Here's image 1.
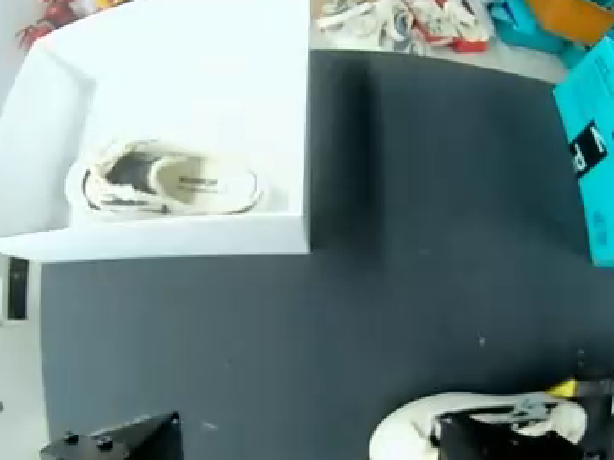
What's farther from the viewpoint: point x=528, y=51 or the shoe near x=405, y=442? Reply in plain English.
Looks like point x=528, y=51.
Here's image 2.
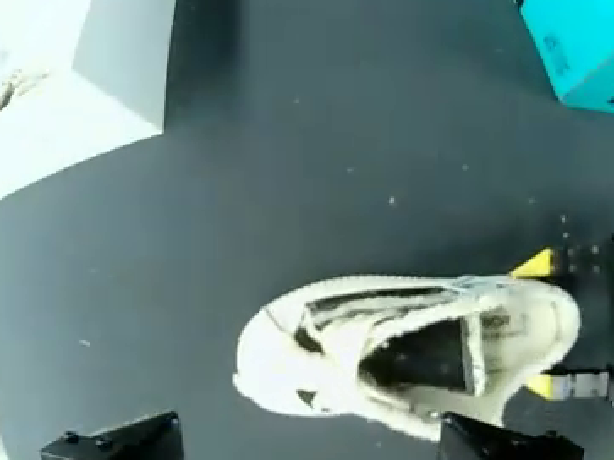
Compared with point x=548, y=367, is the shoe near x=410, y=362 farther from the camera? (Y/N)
Y.
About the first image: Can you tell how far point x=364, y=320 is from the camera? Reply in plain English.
I'd say 37.2 cm.
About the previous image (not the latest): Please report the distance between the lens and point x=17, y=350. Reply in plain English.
98.3 cm, roughly.
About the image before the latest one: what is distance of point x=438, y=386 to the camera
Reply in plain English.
The camera is 35.0 cm from point x=438, y=386.
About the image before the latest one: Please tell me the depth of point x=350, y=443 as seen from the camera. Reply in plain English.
Maybe 33.7 cm.
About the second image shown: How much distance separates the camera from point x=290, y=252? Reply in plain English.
About 29.1 cm.
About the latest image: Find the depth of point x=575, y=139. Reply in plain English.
27.2 cm, roughly.
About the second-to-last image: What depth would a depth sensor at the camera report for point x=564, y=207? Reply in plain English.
Around 39.9 cm.
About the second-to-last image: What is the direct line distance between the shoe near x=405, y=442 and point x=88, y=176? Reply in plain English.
Straight line: 44.9 cm.
